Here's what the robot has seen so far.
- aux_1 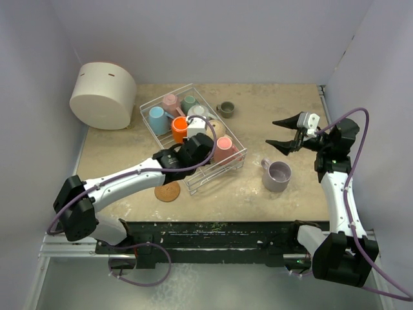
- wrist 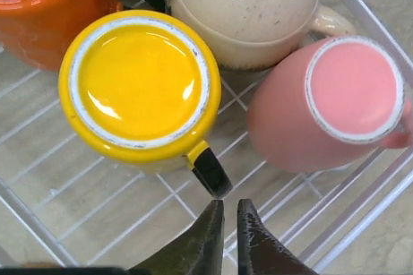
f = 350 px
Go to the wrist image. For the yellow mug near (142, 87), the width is 82 mm.
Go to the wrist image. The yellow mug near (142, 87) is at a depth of 179 mm.
